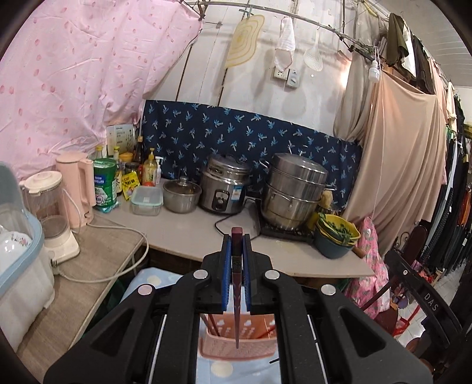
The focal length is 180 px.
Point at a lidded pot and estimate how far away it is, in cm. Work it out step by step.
Pixel: (181, 195)
Endpoints: (181, 176), (183, 213)
Span in the image = √((183 - 181)² + (213 - 176)²) = 37 px
True span ≈ 17.4 cm
Distance = focal length · true span / span in the image = 180 · 17.4 / 37 = 84.6 cm
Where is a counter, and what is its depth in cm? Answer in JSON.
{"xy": [195, 233], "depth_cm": 71.1}
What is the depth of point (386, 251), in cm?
96.1
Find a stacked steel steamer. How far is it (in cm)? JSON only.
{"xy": [295, 192], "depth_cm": 74.3}
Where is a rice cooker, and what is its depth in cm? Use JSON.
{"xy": [226, 185], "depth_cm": 83.2}
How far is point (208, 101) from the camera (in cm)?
105.5
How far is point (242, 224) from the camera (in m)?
0.870
